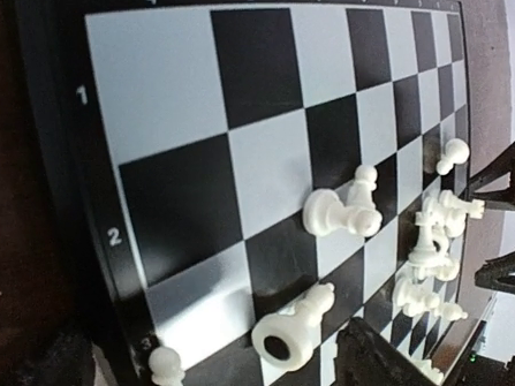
Q: In the direction the fingers point, how far is the white pawn @ column 456, row 153 ahead of the jaws? Round it.
A: 5 inches
Q: Lateral shift needed to align the end effector with the small pawn @ column 415, row 300? Round it.
A: Right by 4 inches
Q: Can you confirm the jaws are lined up with the board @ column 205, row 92 to within 1 inch?
A: No
Q: Does the TCP fall short of the small pawn @ column 415, row 300 after 6 inches along its heading?
A: No
Q: Approach-axis distance from fingertips to the board, please. Round it.
A: 1 inch
Q: quick check: the white pawn @ column 456, row 153 left or right of the tool tip
A: Right
